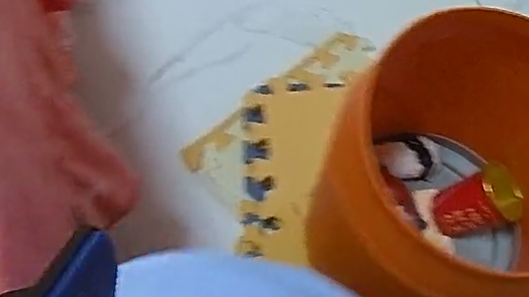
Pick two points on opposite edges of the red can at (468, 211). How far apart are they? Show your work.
True span: about 9.8 cm
Edges: (438, 229), (516, 185)
Span in the image = sqrt((516 - 438)^2 + (229 - 185)^2) = 90 px
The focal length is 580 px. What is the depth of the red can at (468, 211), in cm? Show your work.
Distance from the camera = focal length * true span / span in the image = 580 * 9.8 / 90 = 63.2 cm
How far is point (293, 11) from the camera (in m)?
0.85
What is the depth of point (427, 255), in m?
0.35
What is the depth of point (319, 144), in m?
0.68
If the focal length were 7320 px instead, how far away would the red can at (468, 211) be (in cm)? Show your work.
Distance from the camera = focal length * true span / span in the image = 7320 * 9.8 / 90 = 797.1 cm
